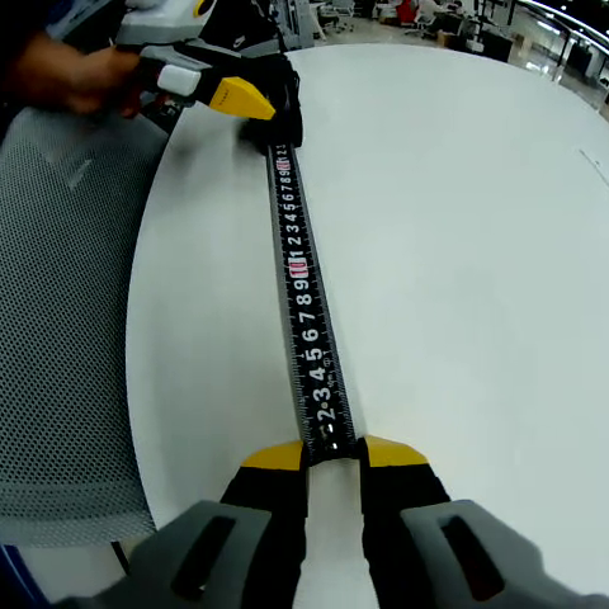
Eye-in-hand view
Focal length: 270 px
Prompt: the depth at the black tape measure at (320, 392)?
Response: 12.4 cm.

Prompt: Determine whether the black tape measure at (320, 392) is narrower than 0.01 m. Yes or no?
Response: No.

